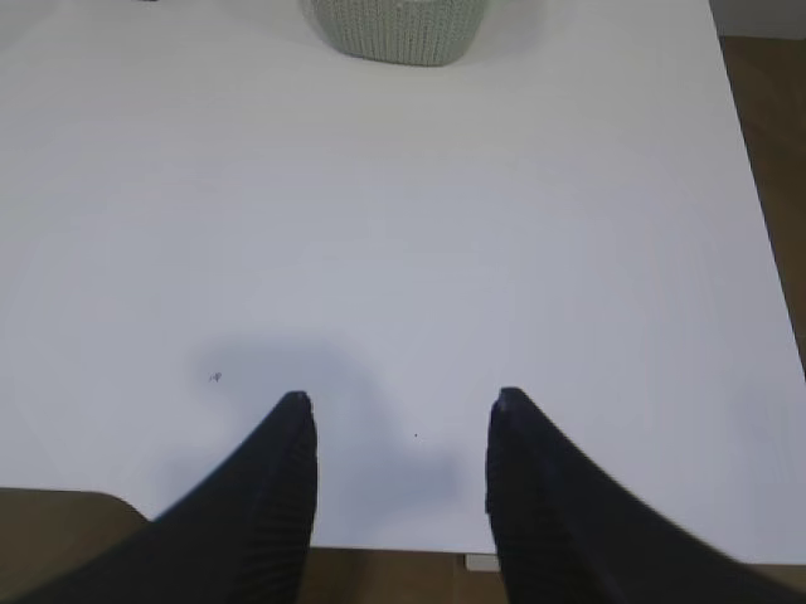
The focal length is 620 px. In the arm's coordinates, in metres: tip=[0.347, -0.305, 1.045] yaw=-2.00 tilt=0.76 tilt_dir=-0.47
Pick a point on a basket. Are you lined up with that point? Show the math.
Basket: pixel (397, 28)
Spot straight below the gripper: (377, 464)
Gap right in the picture ≈ 0.015 m
Gap up in the picture ≈ 0.316 m
Picture right, in the arm's axes = (cos(yaw), sin(yaw)) = (cos(-2.00), sin(-2.00)) = (-0.416, -0.909)
Picture up, in the arm's axes = (-sin(yaw), cos(yaw)) = (0.909, -0.416)
Move = gap right * picture right + gap up * picture up = 0.015 * (-0.416, -0.909) + 0.316 * (0.909, -0.416) = (0.281, -0.145) m
Goal = tip + move = (0.347, -0.305) + (0.281, -0.145) = (0.628, -0.450) m
Length of the move = sqrt(0.281^2 + (-0.145)^2) = 0.316 m
Lined up (within 0.02 m)? 0.316 >= 0.02, so no
